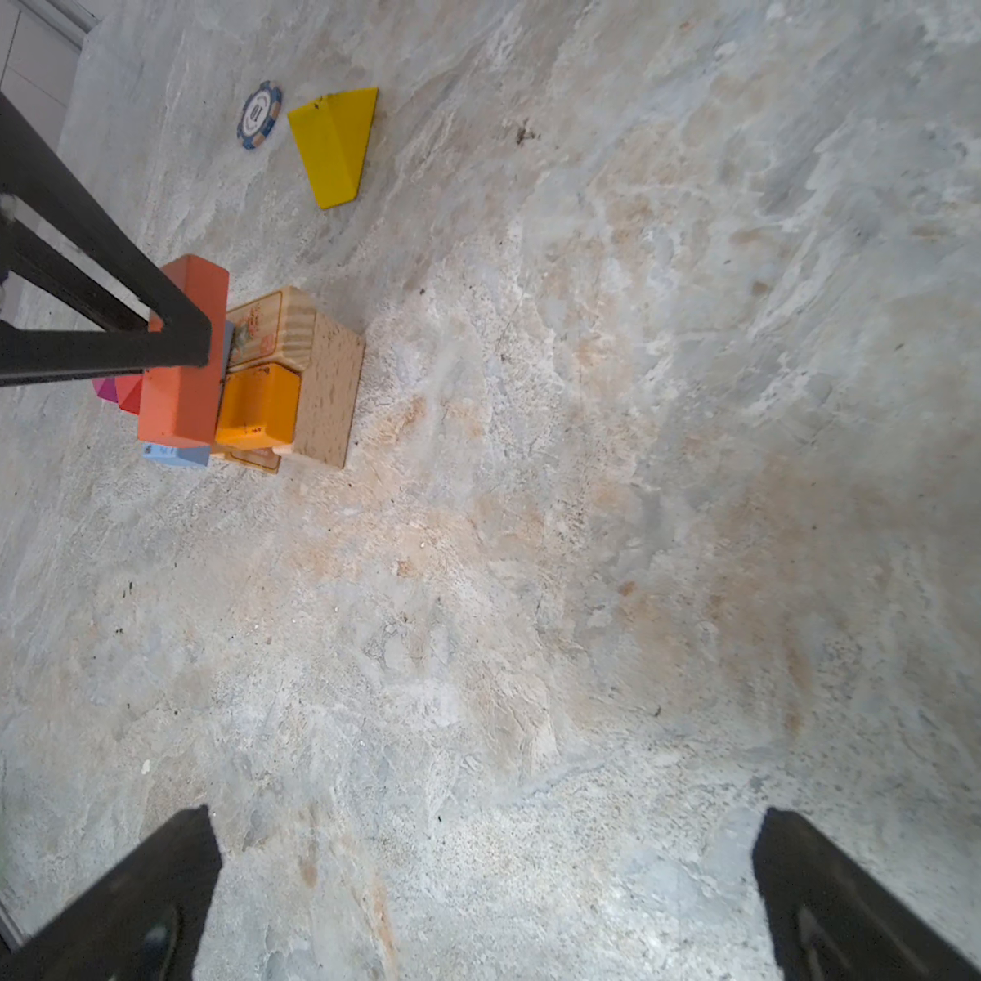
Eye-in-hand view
Which way should the gripper drift, right or left, to bump into the orange block near 181,393? Answer: left
In a left-to-right scan of the image, is the poker chip near 262,107 met after or before the midpoint? Answer: before
In top-left-origin pixel coordinates, would checking whether the y of the orange block near 181,393 is below the y of the poker chip near 262,107 numerically return true? Answer: no
